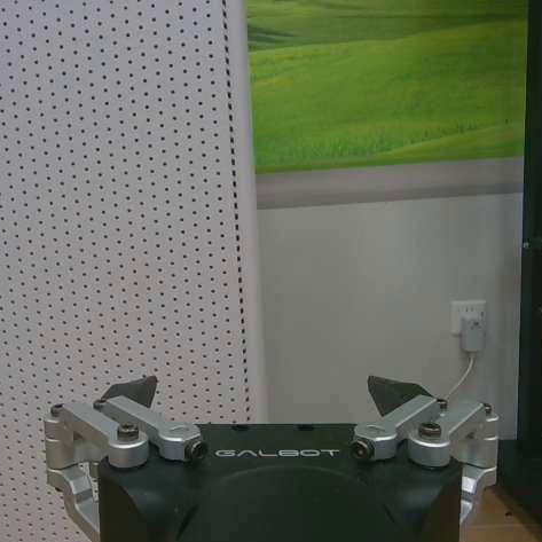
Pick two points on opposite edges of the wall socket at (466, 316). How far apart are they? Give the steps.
Physical size ≈ 7.8 cm
Edges: (452, 316), (485, 316)
Size in the image = 485 − 452 = 33 px
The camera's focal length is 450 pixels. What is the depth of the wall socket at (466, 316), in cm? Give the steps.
Depth = focal length × physical size / size in the image = 450 × 7.8 / 33 = 106.4 cm
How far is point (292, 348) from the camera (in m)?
1.15
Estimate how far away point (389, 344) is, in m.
1.14
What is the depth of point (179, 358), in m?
0.61
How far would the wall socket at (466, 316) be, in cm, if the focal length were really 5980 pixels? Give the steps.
Depth = focal length × physical size / size in the image = 5980 × 7.8 / 33 = 1413.5 cm
